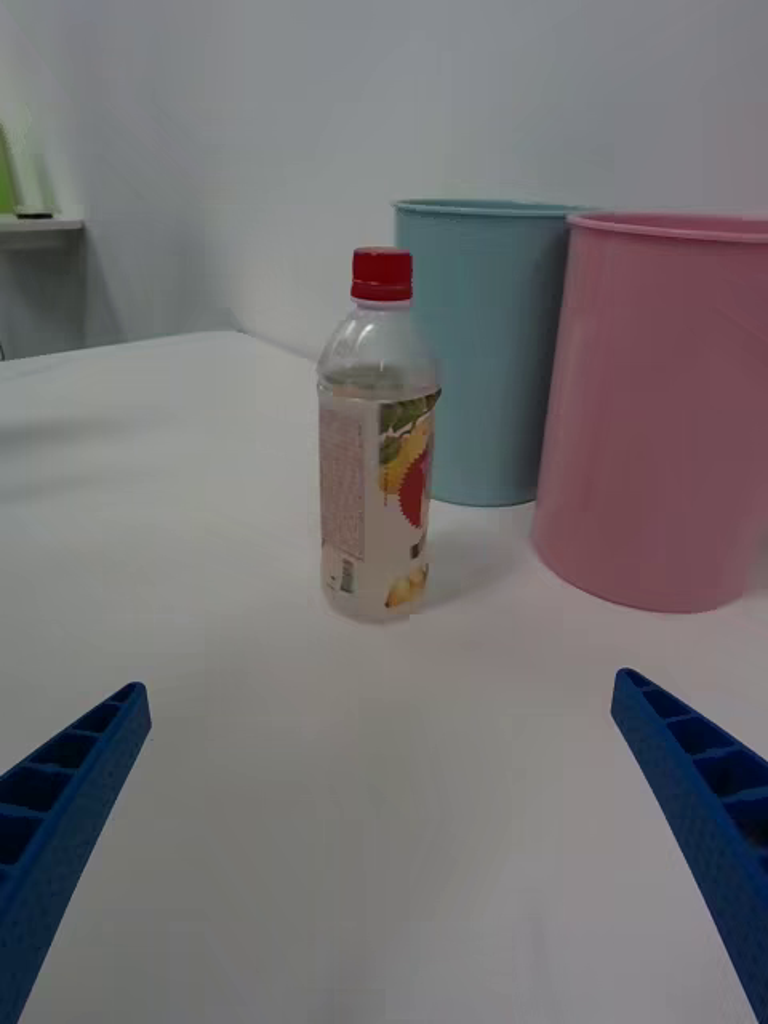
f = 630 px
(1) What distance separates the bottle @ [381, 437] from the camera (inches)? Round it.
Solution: Maybe 13 in.
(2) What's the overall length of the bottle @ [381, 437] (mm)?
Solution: It measures roughly 207 mm.
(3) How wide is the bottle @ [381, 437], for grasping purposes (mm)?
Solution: Best guess: 62 mm.
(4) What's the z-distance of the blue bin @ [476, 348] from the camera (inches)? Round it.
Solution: Depth: 18 in.
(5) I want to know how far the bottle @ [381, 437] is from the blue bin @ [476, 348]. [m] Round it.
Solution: Approximately 0.16 m.
